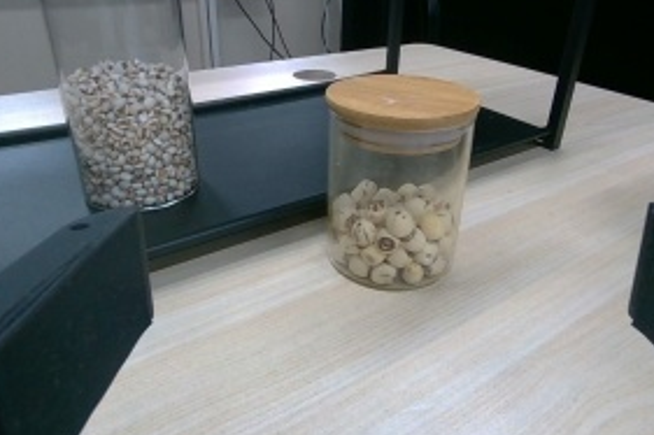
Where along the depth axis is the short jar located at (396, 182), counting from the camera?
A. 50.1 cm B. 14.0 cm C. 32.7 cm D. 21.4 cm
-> D.
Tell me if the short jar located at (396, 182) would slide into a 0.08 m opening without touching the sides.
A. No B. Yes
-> B.
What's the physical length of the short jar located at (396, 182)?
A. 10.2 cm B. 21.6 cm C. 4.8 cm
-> A.
